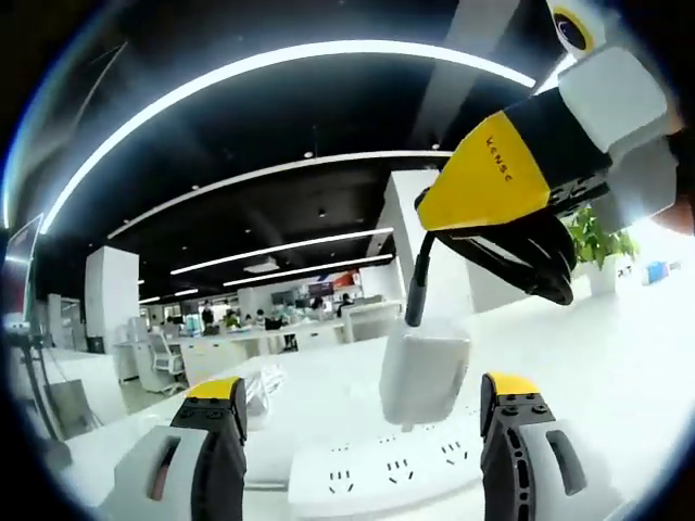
Guess how far the power strip at <380, 469> is from the lens. Answer: 0.4 ft.
Guess how far the point at <453, 270> is from the lens. Answer: 8.8 ft.
Guess how far the point at <336, 103> is from the lens. Answer: 5.7 ft.
Guess how far the point at <411, 129> is from the lens. Answer: 7.2 ft.
Guess how far the point at <311, 237> is from the lens. Answer: 15.7 ft.
Guess how far the point at <336, 189> is from the lens. Answer: 10.7 ft.
